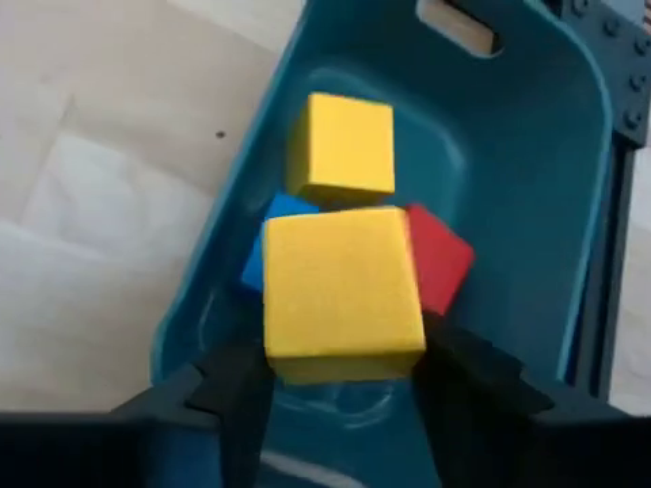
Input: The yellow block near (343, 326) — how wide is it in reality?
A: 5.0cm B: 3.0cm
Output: B
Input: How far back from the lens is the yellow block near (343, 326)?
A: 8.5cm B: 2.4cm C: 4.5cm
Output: A
